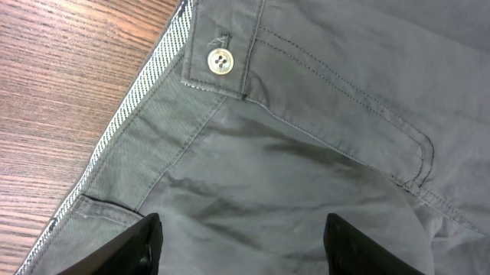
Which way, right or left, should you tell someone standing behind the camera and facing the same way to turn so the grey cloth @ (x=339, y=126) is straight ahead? Right
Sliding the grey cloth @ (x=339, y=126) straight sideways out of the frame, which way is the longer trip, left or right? Left
